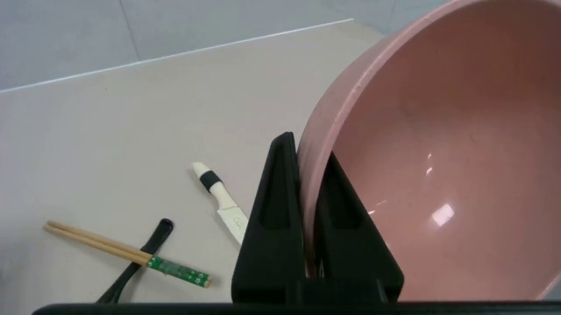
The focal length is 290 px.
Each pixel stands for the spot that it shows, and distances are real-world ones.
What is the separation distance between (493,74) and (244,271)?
135mm

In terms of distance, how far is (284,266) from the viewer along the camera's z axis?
0.229 feet

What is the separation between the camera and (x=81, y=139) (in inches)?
19.62

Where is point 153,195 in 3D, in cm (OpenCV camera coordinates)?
(-17.8, 4.8, 41.0)

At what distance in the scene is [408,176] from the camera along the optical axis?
15.3cm

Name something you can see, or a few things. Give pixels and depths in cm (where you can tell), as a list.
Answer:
- bowl (439,157): 15.2 cm
- black band (210,180)
- black utensil handle (159,236): 35.5 cm

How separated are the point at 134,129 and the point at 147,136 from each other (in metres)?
0.036

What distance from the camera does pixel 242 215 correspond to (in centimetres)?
37.9

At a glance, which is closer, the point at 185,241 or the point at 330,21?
the point at 185,241

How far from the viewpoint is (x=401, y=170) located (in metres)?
0.151

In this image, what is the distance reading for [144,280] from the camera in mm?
323

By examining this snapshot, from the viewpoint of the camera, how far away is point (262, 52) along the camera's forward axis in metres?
0.754

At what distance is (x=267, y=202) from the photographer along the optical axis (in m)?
0.090

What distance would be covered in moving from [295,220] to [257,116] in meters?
0.483

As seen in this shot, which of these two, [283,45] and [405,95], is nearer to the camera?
[405,95]

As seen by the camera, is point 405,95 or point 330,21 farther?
point 330,21

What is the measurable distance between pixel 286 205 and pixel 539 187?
0.136m

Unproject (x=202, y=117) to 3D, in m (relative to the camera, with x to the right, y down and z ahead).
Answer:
(-0.145, -0.084, 0.546)
